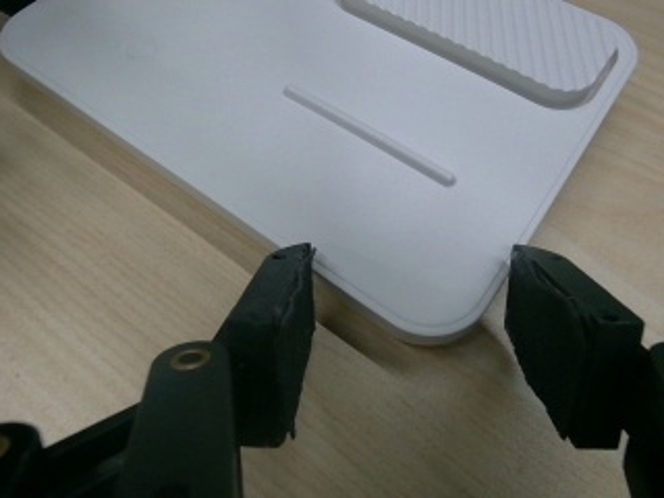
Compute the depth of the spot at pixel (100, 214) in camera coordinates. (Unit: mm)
Roughly 133 mm.
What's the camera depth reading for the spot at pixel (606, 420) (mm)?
Roughly 65 mm.
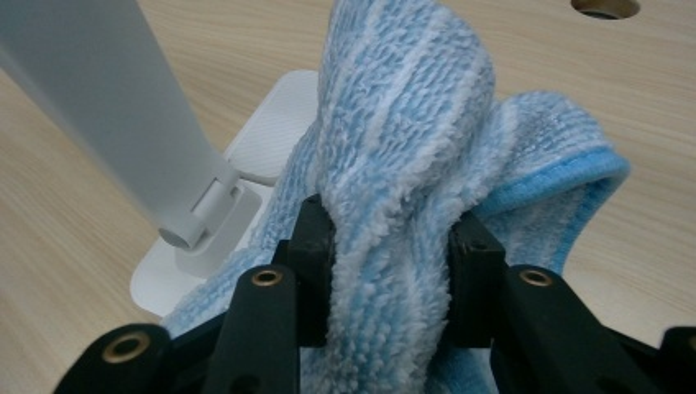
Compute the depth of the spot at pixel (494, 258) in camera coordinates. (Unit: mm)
Roughly 69 mm.
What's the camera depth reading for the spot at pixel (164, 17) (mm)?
Roughly 344 mm.
